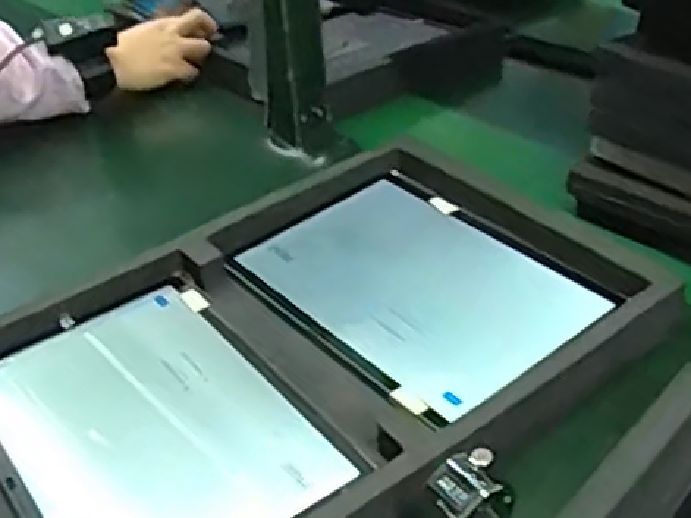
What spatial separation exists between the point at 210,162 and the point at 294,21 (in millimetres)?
195

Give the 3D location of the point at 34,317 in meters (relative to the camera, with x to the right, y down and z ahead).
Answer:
(-0.213, 0.040, 0.630)

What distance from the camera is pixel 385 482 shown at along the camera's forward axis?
18.51 inches

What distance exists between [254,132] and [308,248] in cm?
24.2

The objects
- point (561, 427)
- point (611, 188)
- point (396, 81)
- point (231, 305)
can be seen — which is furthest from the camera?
point (396, 81)

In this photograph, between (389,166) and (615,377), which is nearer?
(615,377)

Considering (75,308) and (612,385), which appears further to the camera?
(75,308)

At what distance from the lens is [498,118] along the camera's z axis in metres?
1.029

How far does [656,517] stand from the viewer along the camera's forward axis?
453 mm

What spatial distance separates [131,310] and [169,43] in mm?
433

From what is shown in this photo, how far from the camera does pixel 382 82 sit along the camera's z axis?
37.10 inches

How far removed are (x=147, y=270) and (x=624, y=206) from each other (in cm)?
36.6

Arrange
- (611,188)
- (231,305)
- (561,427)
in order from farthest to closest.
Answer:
(611,188)
(231,305)
(561,427)

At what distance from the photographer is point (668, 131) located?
640 mm

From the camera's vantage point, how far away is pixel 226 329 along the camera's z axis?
2.026ft

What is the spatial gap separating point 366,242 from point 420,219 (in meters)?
0.047

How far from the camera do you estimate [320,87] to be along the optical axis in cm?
86.3

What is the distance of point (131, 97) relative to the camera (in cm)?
99.7

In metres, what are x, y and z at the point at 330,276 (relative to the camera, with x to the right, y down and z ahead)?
(-0.010, 0.013, 0.657)

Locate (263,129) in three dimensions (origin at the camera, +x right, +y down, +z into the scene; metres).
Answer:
(-0.080, -0.126, 0.891)

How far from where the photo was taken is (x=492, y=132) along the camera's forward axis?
101.8 centimetres

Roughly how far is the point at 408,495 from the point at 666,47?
16.34 inches
